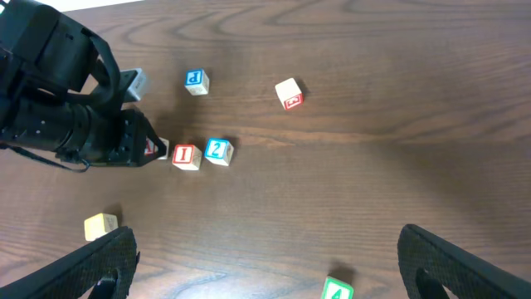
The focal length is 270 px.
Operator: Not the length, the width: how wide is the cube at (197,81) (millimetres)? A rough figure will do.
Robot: 36mm
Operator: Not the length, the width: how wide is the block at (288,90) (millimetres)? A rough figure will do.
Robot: 31mm
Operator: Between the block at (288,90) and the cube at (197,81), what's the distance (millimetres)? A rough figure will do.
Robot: 149mm
